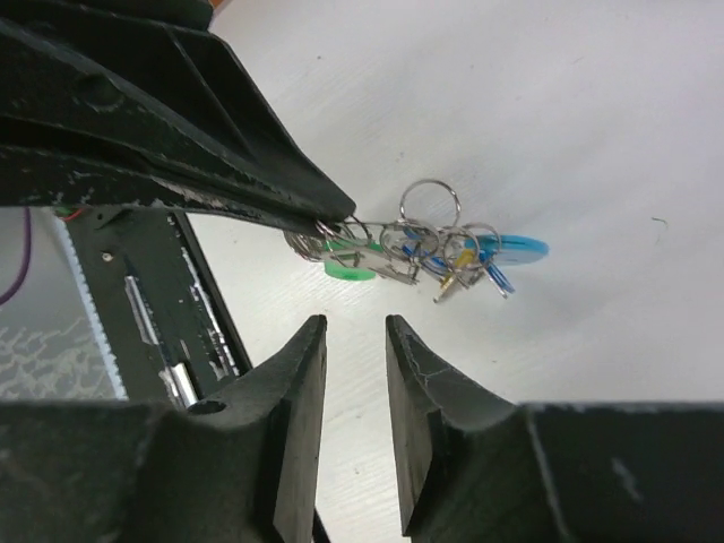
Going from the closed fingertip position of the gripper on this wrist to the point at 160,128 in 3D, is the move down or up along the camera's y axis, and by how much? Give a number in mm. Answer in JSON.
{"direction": "up", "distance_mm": 54}

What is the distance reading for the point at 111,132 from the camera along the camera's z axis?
11.0cm

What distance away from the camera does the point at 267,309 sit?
36.1 cm

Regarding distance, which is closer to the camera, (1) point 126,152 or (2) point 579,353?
(1) point 126,152

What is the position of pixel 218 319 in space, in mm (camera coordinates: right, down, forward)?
(-122, 40, 375)

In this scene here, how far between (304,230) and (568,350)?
0.215 m

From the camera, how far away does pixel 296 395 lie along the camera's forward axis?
0.082 meters

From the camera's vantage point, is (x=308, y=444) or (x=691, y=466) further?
(x=308, y=444)

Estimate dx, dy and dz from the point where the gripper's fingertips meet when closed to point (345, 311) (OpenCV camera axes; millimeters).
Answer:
(-11, 13, 188)

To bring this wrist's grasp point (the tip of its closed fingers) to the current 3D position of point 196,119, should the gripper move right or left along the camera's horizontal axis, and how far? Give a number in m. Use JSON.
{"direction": "left", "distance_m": 0.047}

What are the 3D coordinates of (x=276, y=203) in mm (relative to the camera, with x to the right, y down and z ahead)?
(-27, -22, 138)

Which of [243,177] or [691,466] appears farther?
[243,177]

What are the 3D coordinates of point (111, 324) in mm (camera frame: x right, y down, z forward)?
(-234, 48, 410)

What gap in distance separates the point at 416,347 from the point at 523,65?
0.278m

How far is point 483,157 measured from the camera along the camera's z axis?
31.3 cm

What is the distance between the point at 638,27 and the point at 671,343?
0.205 m

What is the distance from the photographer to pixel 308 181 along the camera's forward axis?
141 mm

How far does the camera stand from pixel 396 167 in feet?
1.096

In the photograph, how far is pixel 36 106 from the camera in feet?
0.325

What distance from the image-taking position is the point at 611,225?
11.08 inches

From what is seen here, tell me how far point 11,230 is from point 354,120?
40.2 centimetres

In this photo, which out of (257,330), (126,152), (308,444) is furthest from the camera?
(257,330)

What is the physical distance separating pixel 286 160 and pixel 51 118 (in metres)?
0.064

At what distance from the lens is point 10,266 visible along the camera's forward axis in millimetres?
469

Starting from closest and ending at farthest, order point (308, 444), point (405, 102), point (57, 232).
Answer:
point (308, 444) → point (405, 102) → point (57, 232)

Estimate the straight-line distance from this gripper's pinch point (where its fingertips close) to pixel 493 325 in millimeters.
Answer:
177
